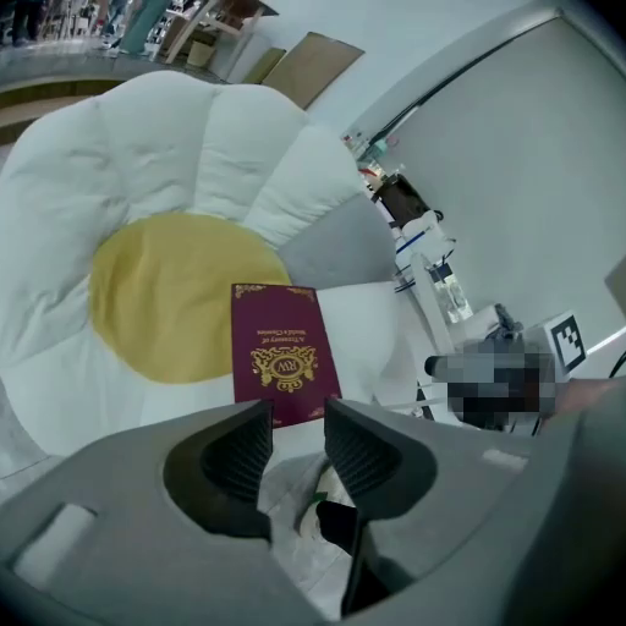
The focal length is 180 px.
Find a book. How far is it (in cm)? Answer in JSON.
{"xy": [280, 356], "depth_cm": 25.7}
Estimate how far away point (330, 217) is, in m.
0.455
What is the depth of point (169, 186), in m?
0.286
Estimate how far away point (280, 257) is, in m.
0.462
